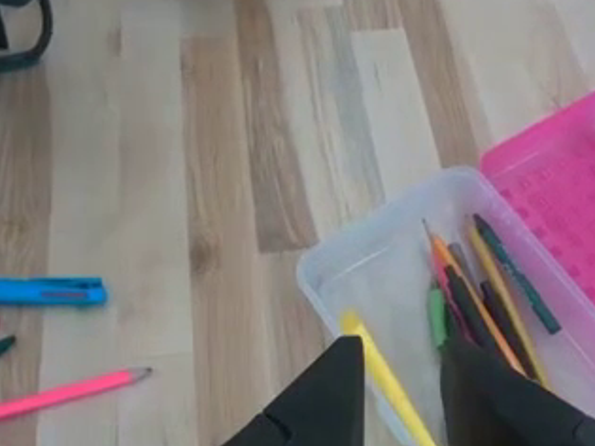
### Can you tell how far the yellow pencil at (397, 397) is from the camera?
Roughly 33.3 cm from the viewpoint.

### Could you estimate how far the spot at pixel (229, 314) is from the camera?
Close to 37.3 cm.

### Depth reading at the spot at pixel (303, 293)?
Roughly 38.0 cm from the viewpoint.

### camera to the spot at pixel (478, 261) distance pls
37.9 cm.

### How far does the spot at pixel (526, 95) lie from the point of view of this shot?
Somewhere near 45.5 cm.

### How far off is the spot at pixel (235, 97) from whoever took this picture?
Depth: 45.6 cm.

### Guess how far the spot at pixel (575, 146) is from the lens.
I'd say 42.4 cm.

